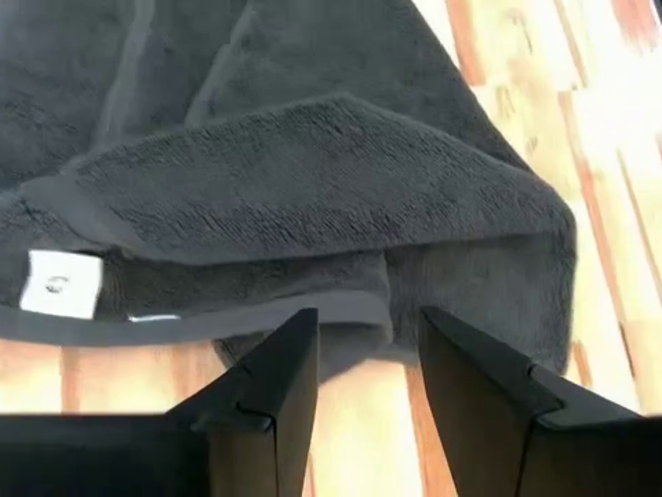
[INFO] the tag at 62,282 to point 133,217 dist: 2.4 inches.
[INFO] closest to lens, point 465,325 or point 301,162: Point 465,325.
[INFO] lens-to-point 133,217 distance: 11.3 inches.
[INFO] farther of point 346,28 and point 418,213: Point 346,28.
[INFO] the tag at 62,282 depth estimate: 11.2 inches.
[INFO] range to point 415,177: 12.1 inches.
